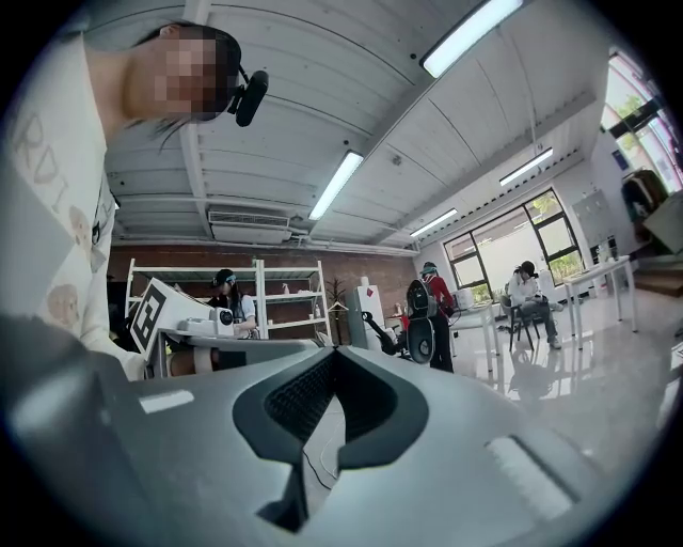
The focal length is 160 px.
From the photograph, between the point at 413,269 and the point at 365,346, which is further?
the point at 413,269

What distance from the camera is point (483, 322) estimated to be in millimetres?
1415

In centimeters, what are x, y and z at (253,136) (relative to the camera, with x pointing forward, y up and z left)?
(130.5, 141.3, 90.2)

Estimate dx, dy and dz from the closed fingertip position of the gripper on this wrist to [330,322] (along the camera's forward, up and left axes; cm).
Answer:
(296.8, -98.3, 15.5)

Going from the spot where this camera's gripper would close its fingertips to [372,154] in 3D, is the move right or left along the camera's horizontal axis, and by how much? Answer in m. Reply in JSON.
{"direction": "right", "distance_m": 0.396}

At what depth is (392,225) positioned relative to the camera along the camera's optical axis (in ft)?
12.259

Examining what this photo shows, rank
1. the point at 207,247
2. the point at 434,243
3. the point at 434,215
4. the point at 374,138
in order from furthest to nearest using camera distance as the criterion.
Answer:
1. the point at 434,243
2. the point at 434,215
3. the point at 207,247
4. the point at 374,138

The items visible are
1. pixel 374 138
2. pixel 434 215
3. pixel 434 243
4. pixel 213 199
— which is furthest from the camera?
pixel 434 243

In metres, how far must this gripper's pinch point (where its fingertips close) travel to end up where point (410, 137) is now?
2.411

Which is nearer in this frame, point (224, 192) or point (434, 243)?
point (224, 192)

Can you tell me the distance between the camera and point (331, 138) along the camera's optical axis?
153.7 centimetres

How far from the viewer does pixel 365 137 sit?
5.131 feet

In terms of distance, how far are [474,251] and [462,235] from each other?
1.937 feet

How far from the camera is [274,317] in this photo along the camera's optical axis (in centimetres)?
269.1

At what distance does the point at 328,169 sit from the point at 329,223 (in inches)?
55.86

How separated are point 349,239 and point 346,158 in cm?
280.8

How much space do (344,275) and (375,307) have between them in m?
1.085

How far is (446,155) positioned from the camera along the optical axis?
1.826 metres

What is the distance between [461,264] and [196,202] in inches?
242.13

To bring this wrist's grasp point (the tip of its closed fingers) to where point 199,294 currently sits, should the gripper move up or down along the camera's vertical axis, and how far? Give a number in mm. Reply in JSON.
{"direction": "down", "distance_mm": 361}

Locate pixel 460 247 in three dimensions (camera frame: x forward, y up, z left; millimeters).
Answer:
(4134, 656, -3642)

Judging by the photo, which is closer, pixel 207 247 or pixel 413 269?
pixel 207 247

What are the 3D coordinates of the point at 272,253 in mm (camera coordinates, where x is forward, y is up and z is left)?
(3105, 312, 1323)

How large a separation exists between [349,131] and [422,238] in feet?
14.184

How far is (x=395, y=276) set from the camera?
4626 mm

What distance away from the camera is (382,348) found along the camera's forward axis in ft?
7.918

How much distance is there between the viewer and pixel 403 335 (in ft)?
7.882
